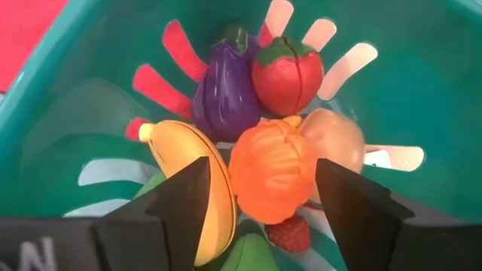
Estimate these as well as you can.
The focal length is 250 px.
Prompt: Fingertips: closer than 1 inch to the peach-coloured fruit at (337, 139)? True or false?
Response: False.

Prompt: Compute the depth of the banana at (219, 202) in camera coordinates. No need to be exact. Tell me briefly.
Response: Estimated at 5 inches.

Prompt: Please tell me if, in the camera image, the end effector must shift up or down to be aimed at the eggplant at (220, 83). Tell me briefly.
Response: Direction: up.

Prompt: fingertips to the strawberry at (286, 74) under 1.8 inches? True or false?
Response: False.

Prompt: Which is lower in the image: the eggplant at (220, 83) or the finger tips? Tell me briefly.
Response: In the image, the finger tips appear lower than the eggplant at (220, 83).

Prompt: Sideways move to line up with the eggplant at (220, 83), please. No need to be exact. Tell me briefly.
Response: Just about 1 inch to the left.

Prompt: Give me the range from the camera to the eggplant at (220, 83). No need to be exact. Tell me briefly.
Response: Roughly 6 inches from the viewpoint.

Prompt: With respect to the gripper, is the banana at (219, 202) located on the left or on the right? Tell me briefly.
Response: That's left.

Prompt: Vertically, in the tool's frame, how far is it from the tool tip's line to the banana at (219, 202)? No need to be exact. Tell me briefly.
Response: About 1 inch down.

